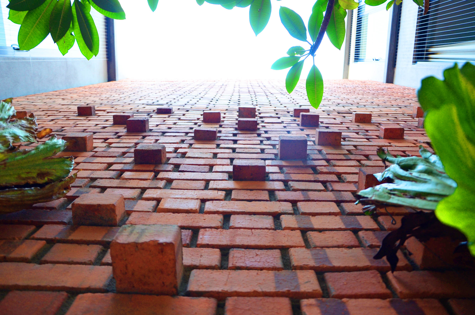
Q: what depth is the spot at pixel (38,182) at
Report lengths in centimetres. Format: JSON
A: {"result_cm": 94.9}
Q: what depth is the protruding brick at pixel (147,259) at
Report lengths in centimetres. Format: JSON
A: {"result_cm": 70.9}
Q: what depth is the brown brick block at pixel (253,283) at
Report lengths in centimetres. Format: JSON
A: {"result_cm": 73.7}
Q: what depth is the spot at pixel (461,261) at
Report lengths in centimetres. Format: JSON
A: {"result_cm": 75.8}
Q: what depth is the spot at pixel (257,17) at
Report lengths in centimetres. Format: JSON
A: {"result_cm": 79.5}
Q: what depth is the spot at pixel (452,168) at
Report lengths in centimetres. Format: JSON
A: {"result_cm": 50.6}
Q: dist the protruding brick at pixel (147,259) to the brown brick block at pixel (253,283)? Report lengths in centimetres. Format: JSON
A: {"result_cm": 16.8}
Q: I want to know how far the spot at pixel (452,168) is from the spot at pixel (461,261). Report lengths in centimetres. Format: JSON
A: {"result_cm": 32.3}
